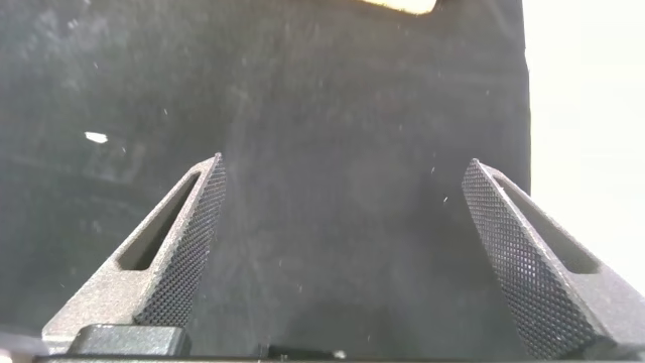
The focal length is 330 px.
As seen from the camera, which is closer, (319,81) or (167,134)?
(167,134)

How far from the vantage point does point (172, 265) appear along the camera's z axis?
8.5 centimetres

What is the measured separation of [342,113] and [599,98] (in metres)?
0.34

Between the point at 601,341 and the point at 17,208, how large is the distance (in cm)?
43.1

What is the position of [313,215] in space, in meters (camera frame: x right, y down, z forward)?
(-0.006, 0.031, 0.343)

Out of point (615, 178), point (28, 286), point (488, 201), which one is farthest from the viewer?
point (615, 178)

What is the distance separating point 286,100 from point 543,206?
31.5 cm

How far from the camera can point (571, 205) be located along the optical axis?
0.37 m

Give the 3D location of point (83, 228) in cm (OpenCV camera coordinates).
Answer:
(-23.2, 4.2, 31.7)

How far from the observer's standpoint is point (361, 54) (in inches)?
15.85

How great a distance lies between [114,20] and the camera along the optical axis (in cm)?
38.3

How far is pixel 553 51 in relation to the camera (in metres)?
0.43

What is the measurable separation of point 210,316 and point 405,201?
0.23m

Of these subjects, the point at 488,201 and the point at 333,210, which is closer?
the point at 488,201

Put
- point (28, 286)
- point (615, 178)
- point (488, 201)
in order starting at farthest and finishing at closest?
point (615, 178) → point (28, 286) → point (488, 201)

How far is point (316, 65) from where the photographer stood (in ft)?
1.29

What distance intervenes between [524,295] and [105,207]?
1.177 feet

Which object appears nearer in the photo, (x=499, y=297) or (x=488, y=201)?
(x=488, y=201)

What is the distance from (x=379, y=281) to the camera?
0.33 m

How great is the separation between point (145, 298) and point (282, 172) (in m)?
0.28

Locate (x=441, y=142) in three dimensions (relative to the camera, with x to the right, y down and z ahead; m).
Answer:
(0.141, -0.049, 0.379)

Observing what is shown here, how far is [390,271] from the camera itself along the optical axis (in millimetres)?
333

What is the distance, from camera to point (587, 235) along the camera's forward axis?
35.7cm
